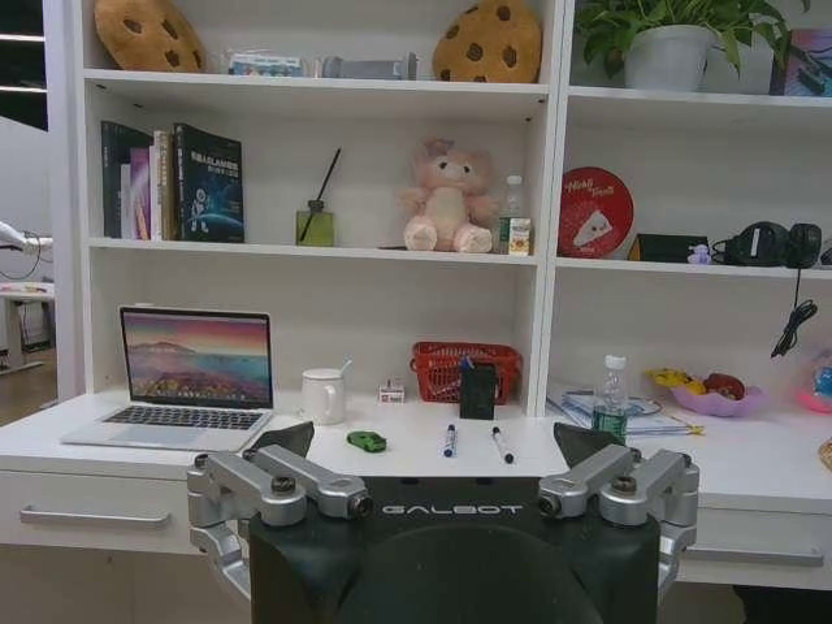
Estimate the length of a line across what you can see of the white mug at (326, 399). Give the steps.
True size ≈ 10.9 cm
Endpoints: (326, 368), (326, 424)
Size in the image = 424 − 368 = 56 px
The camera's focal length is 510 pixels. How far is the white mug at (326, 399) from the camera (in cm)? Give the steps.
Distance from the camera = focal length × true size / size in the image = 510 × 10.9 / 56 = 99.3 cm
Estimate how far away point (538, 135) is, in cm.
110.4
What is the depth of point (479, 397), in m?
1.060
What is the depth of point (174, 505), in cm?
79.2
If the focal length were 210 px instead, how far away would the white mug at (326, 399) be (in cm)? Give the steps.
Distance from the camera = focal length × true size / size in the image = 210 × 10.9 / 56 = 40.9 cm
